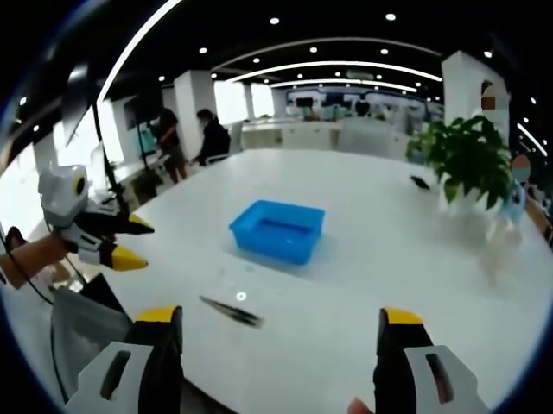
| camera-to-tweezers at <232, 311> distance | 25.9 centimetres |
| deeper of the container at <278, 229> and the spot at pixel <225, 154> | The spot at pixel <225, 154> |
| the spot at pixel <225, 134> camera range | 182.6 centimetres |
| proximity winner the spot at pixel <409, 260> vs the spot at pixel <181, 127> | The spot at pixel <409, 260> |
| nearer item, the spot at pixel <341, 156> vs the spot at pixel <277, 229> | The spot at pixel <277, 229> |
